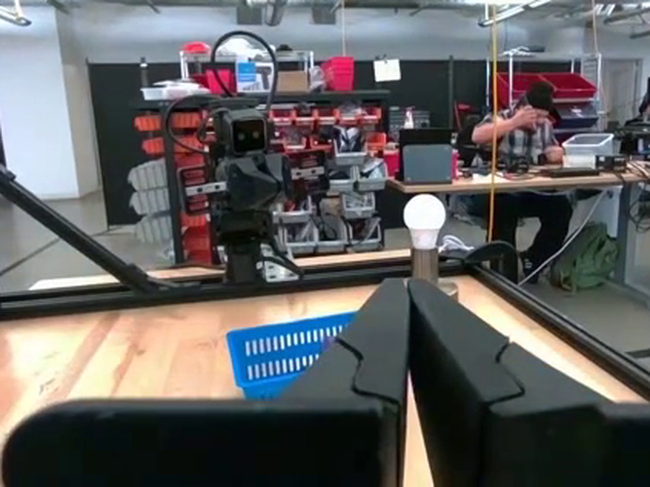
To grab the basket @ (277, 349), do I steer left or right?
Left.

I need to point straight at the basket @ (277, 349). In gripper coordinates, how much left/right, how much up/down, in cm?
Left: 9.3 cm, down: 25.4 cm.

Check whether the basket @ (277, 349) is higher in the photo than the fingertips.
No.

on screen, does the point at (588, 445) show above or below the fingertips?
Below.

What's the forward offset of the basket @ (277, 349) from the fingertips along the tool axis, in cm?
Approx. 33.0 cm.

